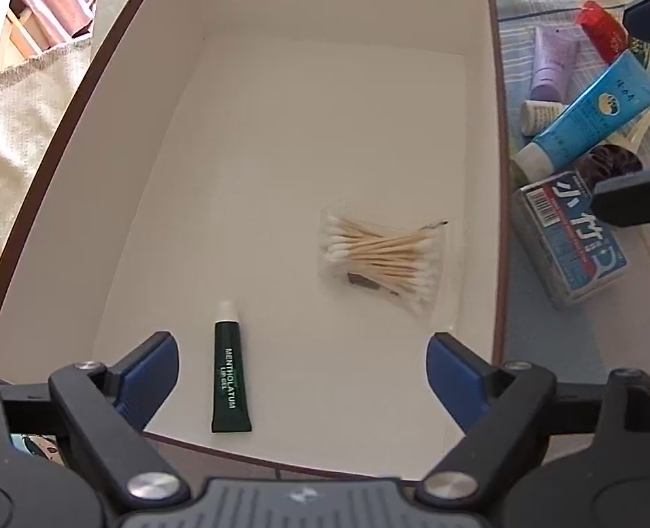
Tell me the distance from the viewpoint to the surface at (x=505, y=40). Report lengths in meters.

approximately 0.409 m

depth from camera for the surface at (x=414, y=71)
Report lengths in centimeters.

approximately 39.5 cm

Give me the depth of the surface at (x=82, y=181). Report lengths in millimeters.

approximately 286 mm

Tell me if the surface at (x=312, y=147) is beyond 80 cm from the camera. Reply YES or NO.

NO

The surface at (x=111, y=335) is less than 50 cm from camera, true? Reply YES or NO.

YES

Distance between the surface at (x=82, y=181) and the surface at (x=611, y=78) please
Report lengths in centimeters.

approximately 38.1 cm

